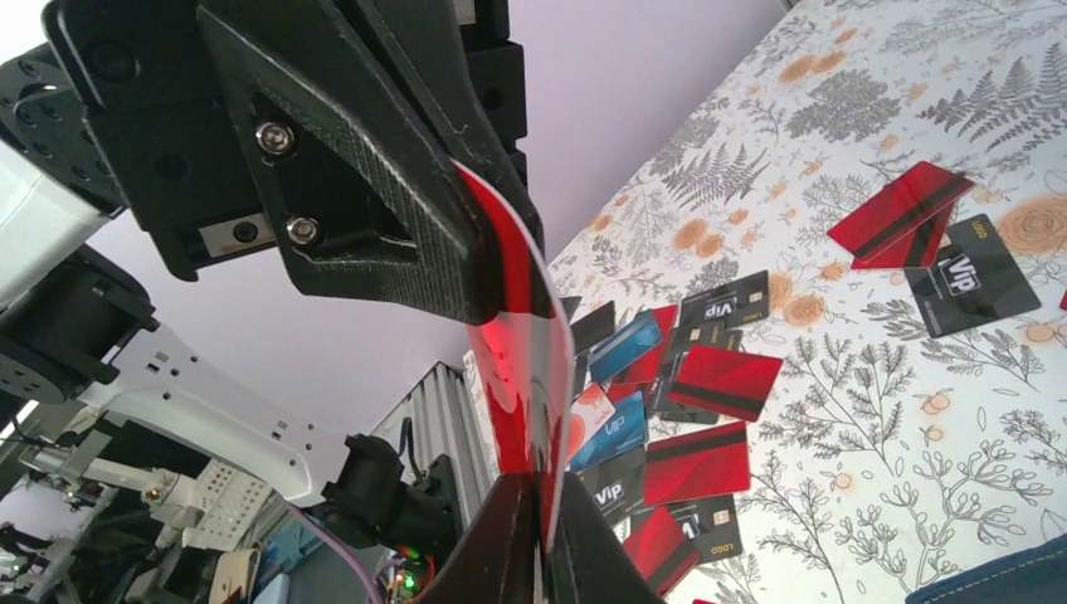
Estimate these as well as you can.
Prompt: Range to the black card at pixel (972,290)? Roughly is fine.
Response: 33 centimetres

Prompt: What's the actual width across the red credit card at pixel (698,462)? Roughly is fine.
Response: 5 centimetres

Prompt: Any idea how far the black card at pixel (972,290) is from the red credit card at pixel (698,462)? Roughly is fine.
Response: 21 centimetres

